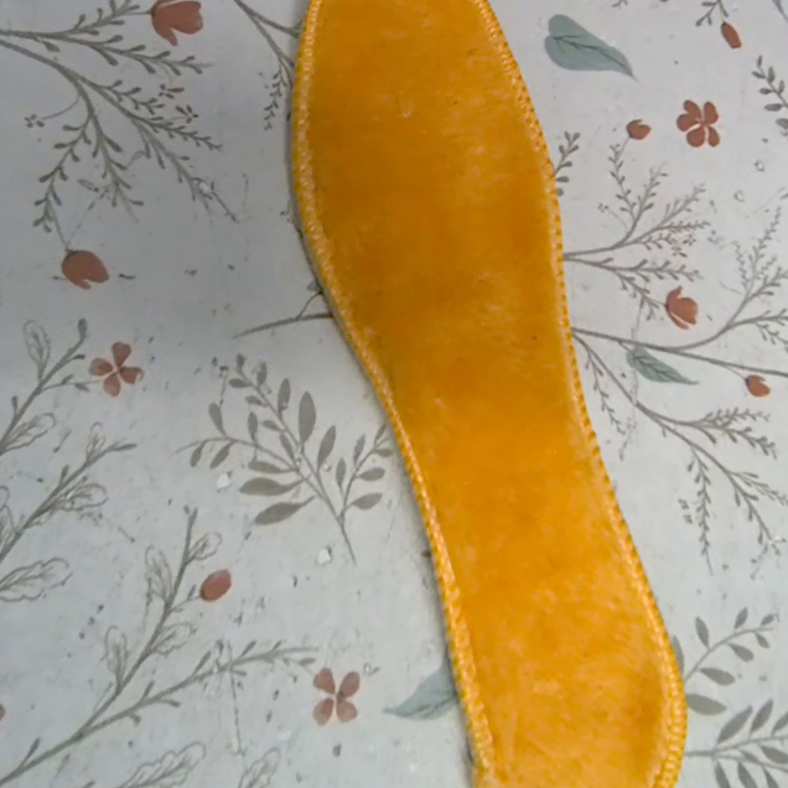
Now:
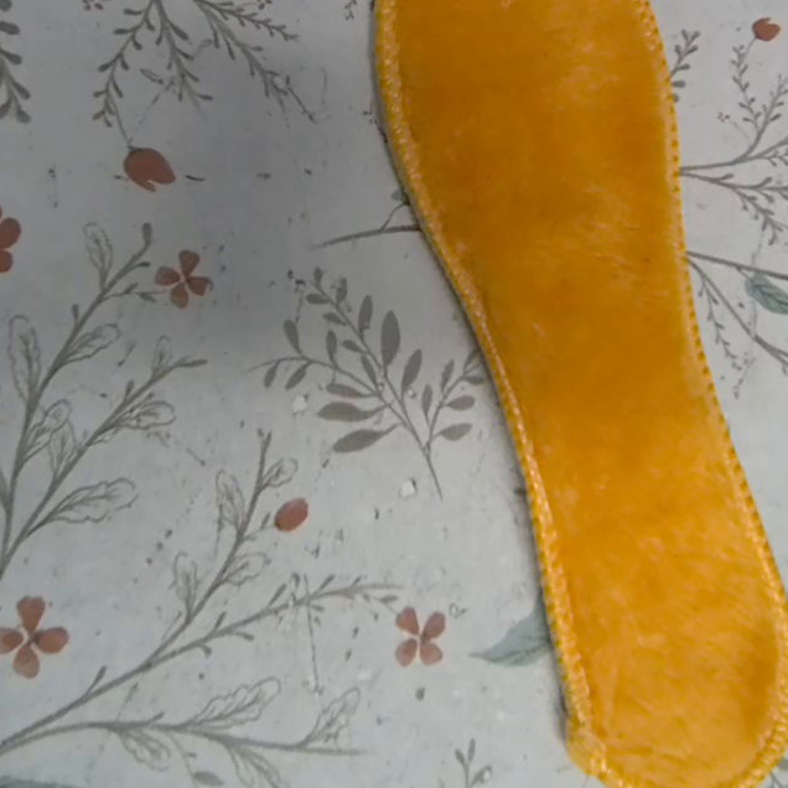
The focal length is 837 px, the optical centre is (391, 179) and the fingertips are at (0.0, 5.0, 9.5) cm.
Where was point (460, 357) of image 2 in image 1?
[370, 432]
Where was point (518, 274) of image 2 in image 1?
[420, 353]
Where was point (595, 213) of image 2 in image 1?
[488, 297]
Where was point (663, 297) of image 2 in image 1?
[551, 370]
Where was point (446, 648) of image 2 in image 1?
[360, 706]
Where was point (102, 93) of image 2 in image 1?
[42, 202]
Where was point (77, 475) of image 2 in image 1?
[14, 556]
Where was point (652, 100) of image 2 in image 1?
[538, 195]
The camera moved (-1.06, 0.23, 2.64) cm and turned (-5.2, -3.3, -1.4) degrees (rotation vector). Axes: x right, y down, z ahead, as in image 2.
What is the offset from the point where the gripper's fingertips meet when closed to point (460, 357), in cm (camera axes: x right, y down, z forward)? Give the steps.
Same point in image 1: (370, 432)
Lens distortion: small
Corrected for the turn = (370, 432) rotated by (5.2, 3.3, 1.4) degrees = (413, 351)
Shift in x = 413 - 460 = -47 px
Pixels from centre = 413 - 391 = 22 px
Depth = (focal length * move right - pixels from centre * move ahead) / shift = (837 * (-1.06) - 22 * 2.64) / (-47) = (-887.22 - 58.08) / (-47) = -945.3 / (-47) = 20.1 cm
Right of the camera: about 1.6 cm
Down from the camera: about 4.0 cm
From the fingertips = (right, down, depth) - fingertips = (1.6, 4.0, 20.1) - (0.0, 5.0, 9.5) = (1.6, -1.0, 10.6) cm
Between the fingers? no
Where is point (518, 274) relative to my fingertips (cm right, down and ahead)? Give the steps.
Same point in image 1: (420, 353)
Lens distortion: small
Corrected for the turn = (420, 353) rotated by (5.2, 3.3, 1.4) degrees = (464, 277)
Shift in x = 464 - 518 = -54 px
Pixels from centre = 464 - 391 = 73 px
Depth = (focal length * move right - pixels from centre * move ahead) / shift = (837 * (-1.06) - 73 * 2.64) / (-54) = (-887.22 - 192.72) / (-54) = -1079.94 / (-54) = 20.0 cm
Right of the camera: about 3.0 cm
Down from the camera: about 2.1 cm
From the fingertips = (right, down, depth) - fingertips = (3.0, 2.1, 20.0) - (0.0, 5.0, 9.5) = (3.0, -2.9, 10.5) cm
Between the fingers? no
